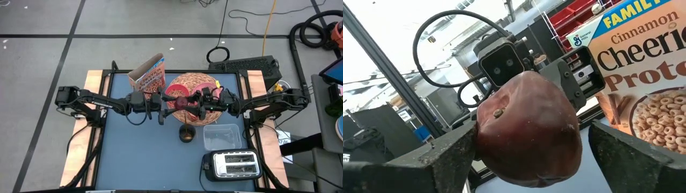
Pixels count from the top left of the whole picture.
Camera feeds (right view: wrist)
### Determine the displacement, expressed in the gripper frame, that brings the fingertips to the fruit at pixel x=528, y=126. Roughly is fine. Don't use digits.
Left by zero centimetres, then up by one centimetre, then back by two centimetres.

